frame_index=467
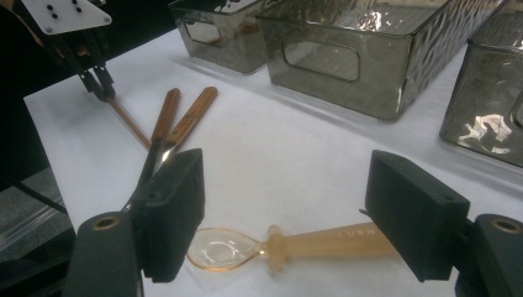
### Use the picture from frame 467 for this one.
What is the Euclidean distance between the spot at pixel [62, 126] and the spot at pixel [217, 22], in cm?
23.9 cm.

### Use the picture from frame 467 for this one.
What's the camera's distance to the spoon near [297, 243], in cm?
16.0 cm.

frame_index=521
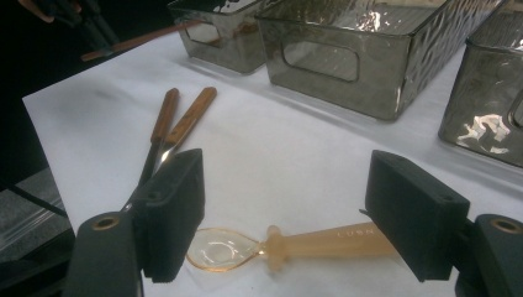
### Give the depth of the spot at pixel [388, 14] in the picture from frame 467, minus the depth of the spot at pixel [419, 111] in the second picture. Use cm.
14.9 cm.

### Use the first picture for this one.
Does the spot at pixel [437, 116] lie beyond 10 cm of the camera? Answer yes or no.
Yes.

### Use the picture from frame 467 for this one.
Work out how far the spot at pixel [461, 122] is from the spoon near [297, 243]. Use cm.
14.1 cm.

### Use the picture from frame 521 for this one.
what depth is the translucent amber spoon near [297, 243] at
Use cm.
16.0 cm.

